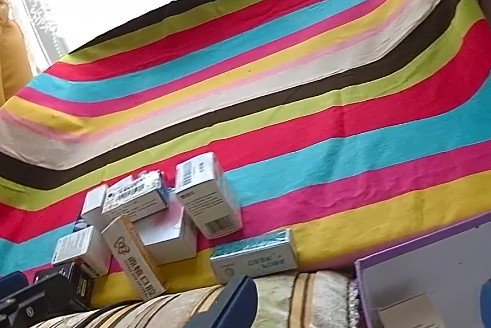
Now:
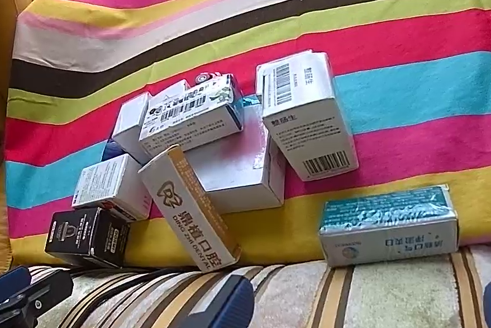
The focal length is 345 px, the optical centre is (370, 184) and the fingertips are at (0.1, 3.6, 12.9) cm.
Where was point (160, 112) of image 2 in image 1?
[114, 195]
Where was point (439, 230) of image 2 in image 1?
[280, 251]
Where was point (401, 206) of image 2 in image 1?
[260, 242]
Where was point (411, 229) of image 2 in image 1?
[262, 252]
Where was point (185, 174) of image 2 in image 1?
[131, 232]
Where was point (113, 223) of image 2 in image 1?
[82, 275]
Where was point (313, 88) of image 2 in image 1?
[203, 174]
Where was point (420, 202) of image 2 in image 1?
[272, 238]
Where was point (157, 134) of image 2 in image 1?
[114, 209]
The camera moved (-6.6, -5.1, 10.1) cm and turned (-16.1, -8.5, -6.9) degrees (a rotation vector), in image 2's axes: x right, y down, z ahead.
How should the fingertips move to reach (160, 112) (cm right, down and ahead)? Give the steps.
Match in image 1: (114, 195)
Lens distortion: too large to triangulate
Estimated depth ≈ 20.1 cm
Right of the camera ≈ -14.5 cm
Down from the camera ≈ -4.9 cm
From the fingertips = (right, down, depth) − fingertips = (-14.5, -4.9, 20.1) − (0.1, 3.6, 12.9) = (-14.6, -8.5, 7.2) cm
Would the fingertips close on that exact spot? no
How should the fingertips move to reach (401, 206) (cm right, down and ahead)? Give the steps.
Match in image 1: (260, 242)
Lens distortion: too large to triangulate
Estimated depth ≈ 17.5 cm
Right of the camera = (x − centre x) × depth ÷ focal length = (401 − 370) × 17.5 ÷ 345 = 1.6 cm
Down from the camera = (y − centre y) × depth ÷ focal length = (206 − 184) × 17.5 ÷ 345 = 1.1 cm
From the fingertips = (right, down, depth) − fingertips = (1.6, 1.1, 17.5) − (0.1, 3.6, 12.9) = (1.5, -2.5, 4.6) cm
Would the fingertips close on that exact spot? no
